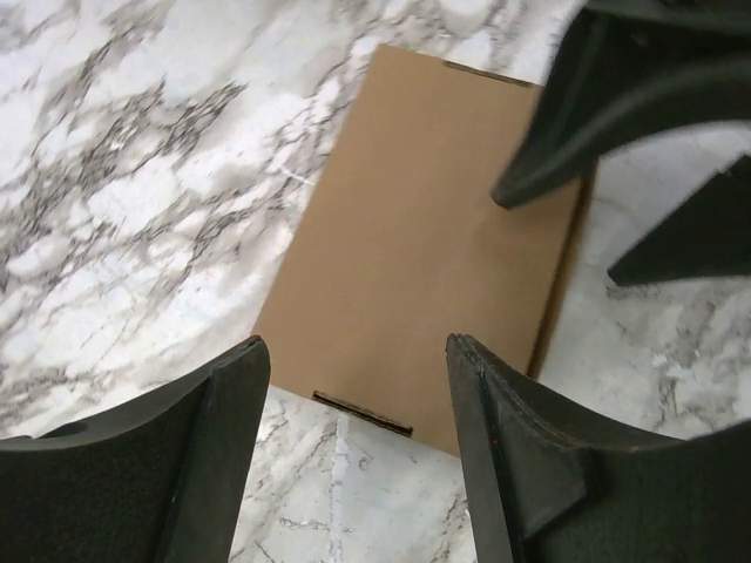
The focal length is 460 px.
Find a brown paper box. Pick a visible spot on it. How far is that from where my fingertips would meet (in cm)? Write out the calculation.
Where the fingertips would meet: pixel (357, 344), depth ≈ 14.9 cm
Brown paper box: pixel (405, 257), depth ≈ 23.0 cm
Forward = object depth − fingertip depth = 23.0 − 14.9 = 8.1 cm
Right of the fingertips ≈ 2.0 cm
Down from the fingertips ≈ -3.4 cm
Distance = √(forward² + right² + down²) = √(8.1² + 2.0² + (-3.4)²) = 9.0 cm
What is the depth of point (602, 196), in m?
0.266
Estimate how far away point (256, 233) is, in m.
0.273
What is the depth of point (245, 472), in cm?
12.3
